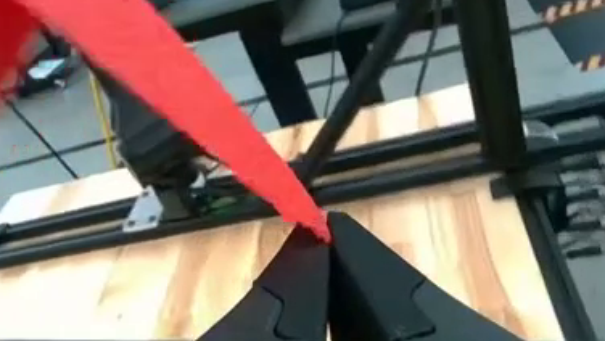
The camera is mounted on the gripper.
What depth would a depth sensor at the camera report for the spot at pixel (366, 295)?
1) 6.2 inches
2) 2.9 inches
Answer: 2)
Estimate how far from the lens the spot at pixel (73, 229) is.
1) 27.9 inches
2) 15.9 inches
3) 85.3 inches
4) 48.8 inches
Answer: 1)
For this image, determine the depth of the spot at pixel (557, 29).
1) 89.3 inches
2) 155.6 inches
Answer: 1)
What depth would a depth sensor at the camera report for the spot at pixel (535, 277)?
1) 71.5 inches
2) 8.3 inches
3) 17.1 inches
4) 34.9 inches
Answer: 3)
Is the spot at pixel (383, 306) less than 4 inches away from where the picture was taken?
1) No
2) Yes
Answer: 2)
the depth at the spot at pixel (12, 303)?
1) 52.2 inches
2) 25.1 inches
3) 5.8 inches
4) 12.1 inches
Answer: 2)
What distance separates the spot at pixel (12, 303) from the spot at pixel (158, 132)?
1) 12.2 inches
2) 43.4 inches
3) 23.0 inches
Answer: 1)
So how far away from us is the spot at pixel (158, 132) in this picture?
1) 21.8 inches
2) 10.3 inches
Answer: 1)
